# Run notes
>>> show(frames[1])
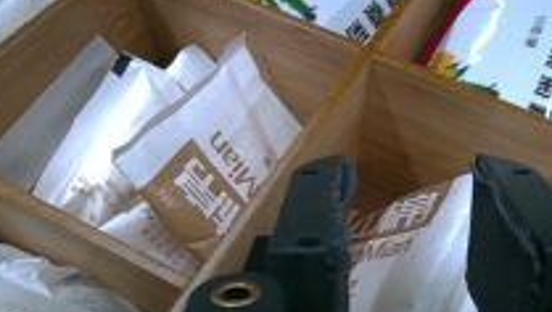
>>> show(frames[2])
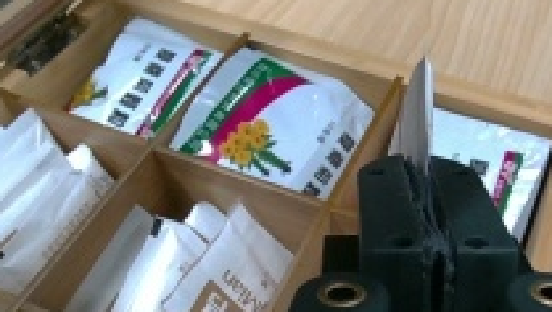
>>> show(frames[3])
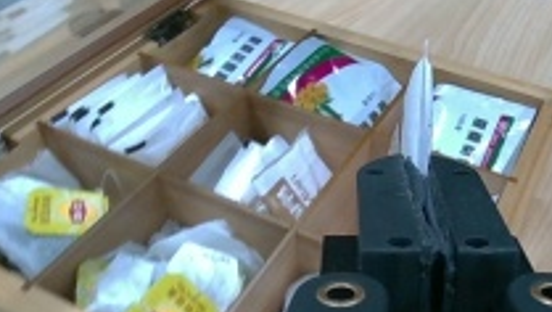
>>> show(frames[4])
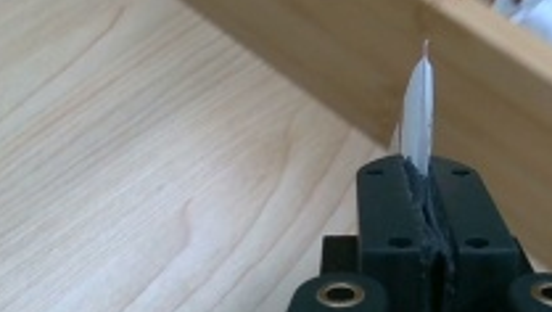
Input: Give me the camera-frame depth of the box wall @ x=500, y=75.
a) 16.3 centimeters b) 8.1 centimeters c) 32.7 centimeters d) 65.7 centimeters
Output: a
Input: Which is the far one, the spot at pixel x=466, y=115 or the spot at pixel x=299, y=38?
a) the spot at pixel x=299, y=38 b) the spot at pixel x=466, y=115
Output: a
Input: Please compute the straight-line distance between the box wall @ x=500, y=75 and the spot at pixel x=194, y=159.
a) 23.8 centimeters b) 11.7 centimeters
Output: b
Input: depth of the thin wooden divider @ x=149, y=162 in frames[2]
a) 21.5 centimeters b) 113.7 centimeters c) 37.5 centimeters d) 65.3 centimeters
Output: a
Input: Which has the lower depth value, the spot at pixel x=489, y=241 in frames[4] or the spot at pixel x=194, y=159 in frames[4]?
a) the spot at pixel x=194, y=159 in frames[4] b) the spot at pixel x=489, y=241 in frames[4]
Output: b
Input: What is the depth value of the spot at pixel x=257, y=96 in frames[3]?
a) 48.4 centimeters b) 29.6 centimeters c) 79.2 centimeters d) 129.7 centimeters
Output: b
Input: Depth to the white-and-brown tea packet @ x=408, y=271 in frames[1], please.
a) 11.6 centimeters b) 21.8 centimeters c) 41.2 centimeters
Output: a
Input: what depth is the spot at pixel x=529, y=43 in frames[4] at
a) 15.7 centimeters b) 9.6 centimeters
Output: a
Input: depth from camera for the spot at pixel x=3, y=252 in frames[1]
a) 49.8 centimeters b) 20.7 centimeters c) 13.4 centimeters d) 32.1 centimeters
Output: c
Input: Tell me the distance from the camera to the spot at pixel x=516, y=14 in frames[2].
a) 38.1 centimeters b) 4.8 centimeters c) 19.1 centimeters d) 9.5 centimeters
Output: a
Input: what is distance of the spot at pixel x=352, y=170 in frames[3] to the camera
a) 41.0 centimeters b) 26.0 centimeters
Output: b
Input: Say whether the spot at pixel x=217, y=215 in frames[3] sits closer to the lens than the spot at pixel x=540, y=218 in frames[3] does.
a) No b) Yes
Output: b
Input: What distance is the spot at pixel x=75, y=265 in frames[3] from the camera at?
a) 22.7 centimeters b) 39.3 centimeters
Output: a
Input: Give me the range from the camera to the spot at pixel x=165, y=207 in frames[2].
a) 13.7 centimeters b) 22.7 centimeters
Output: b
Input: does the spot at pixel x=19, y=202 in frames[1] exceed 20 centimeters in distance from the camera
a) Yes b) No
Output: b
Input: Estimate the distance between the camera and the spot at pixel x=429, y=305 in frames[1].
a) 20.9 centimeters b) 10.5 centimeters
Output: b
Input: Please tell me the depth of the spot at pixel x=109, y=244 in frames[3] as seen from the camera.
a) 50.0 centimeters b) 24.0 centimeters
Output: b
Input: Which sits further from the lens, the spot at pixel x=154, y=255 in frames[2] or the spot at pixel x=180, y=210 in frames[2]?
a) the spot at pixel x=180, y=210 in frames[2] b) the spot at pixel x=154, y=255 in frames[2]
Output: a
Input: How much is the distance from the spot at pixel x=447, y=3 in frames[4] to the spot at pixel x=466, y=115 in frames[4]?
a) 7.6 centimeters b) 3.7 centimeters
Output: b
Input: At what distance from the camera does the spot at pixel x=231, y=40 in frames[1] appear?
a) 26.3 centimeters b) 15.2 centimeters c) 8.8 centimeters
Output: b
